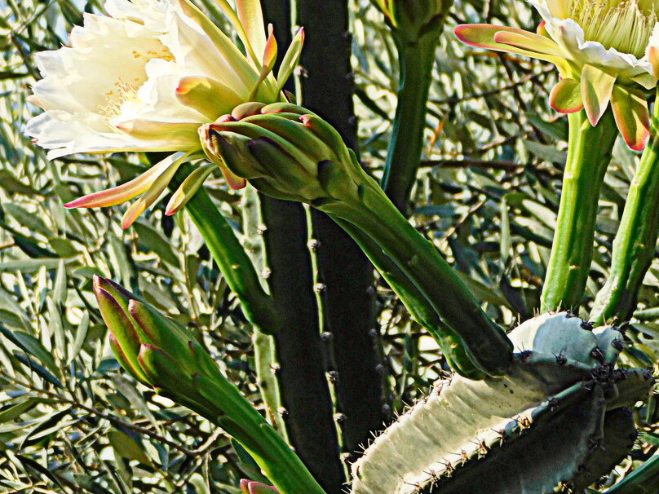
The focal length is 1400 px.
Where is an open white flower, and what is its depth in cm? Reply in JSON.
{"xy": [155, 83], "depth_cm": 61.0}
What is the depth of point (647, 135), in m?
0.658
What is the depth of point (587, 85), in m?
0.649
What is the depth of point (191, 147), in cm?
62.8
